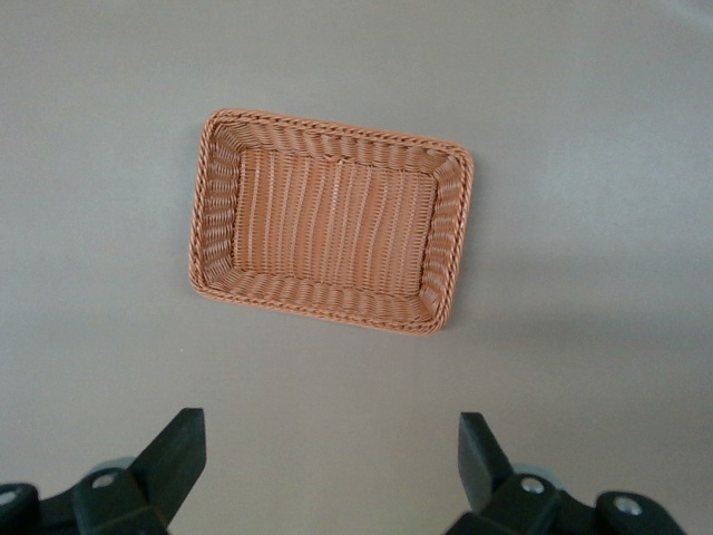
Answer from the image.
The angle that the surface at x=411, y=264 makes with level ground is 1 deg.
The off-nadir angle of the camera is 8 deg.
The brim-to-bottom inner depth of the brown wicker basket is 5.9 cm.
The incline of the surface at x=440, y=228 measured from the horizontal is 66 deg.
